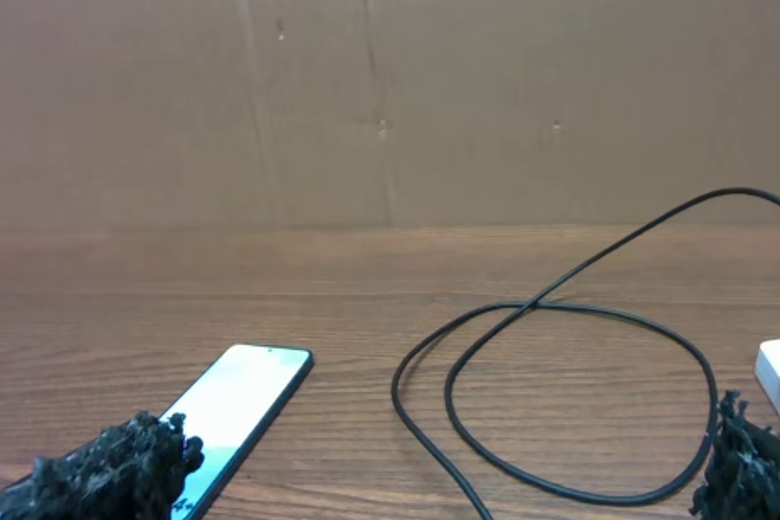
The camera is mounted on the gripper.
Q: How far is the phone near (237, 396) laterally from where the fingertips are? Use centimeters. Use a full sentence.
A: Measured left/right from the fingertips, the phone near (237, 396) sits 15.2 centimeters left.
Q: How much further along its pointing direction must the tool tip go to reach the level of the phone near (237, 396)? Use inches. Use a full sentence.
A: Moving straight along its axis, the tool tip reaches the level of the phone near (237, 396) after 9.1 inches.
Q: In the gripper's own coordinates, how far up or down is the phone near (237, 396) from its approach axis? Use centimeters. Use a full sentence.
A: The TCP, moving up or down in the gripper's own frame to center on the phone near (237, 396), needs to go 18.5 centimeters down.
